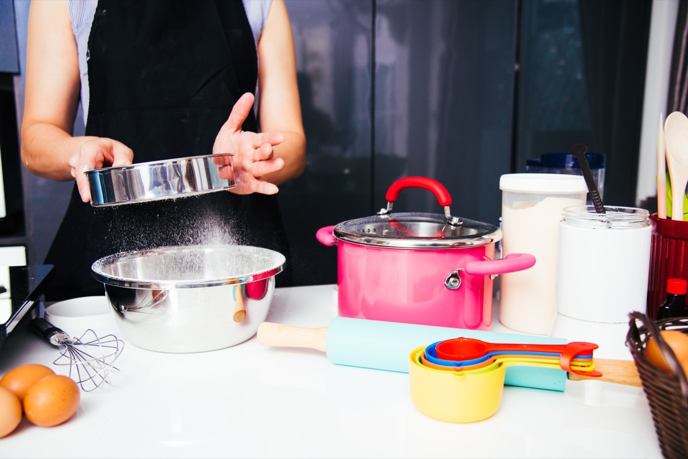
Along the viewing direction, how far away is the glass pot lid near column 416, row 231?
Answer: 103.6 centimetres
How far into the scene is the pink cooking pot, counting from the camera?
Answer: 97.8 centimetres
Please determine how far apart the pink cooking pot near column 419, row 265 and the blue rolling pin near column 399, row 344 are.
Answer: 10.4 centimetres
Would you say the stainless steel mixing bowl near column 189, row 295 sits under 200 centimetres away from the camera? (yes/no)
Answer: yes
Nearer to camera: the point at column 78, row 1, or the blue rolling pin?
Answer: the blue rolling pin
